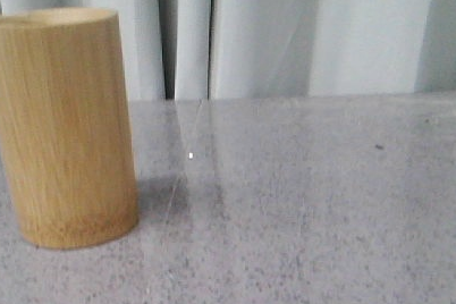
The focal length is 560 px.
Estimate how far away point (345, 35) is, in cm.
64.8
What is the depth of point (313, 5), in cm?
64.8
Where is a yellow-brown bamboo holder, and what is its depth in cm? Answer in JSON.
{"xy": [52, 66], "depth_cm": 29.2}
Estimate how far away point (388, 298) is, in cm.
28.0
